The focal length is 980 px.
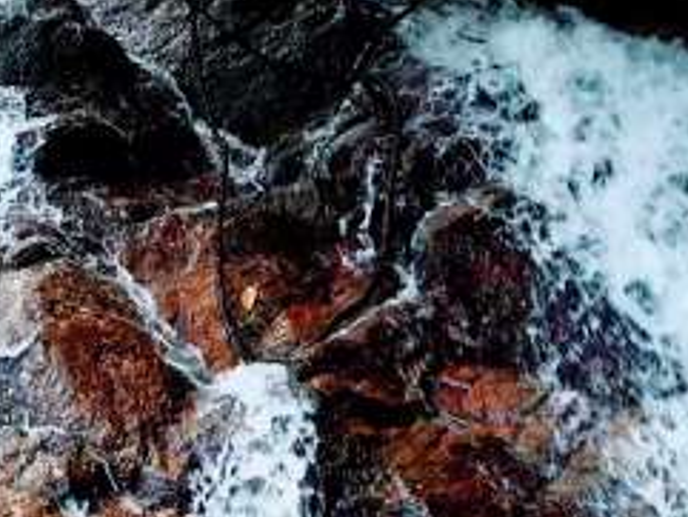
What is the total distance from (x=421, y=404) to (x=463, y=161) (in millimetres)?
1905

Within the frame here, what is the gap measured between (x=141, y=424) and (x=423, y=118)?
3.09 meters

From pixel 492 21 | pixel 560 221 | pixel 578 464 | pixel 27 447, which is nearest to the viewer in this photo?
pixel 27 447

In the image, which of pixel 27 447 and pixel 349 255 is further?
pixel 349 255

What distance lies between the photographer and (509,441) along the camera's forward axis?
4.95m

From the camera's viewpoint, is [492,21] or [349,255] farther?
[492,21]

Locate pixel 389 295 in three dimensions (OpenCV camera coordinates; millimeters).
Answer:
(217, 195, 5490)

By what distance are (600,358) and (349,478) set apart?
66.4 inches

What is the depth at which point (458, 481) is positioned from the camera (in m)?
4.63

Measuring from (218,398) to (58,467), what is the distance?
2.84 feet

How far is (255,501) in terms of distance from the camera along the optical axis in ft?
13.9

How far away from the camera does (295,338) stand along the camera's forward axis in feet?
16.8

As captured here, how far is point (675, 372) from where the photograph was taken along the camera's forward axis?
220 inches

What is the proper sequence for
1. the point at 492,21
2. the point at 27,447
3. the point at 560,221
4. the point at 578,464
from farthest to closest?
the point at 492,21 > the point at 560,221 > the point at 578,464 > the point at 27,447

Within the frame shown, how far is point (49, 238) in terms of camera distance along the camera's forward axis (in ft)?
16.8

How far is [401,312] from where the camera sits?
17.6 feet

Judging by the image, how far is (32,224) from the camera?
5.23m

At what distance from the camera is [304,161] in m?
6.30

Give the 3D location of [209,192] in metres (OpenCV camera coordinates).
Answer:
(-0.83, -0.41, 6.04)

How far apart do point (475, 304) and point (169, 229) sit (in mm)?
1704

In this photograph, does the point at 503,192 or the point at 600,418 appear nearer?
the point at 600,418

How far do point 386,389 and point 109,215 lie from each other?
1.85 meters

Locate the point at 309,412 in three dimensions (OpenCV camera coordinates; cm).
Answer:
(-18, 70, 462)
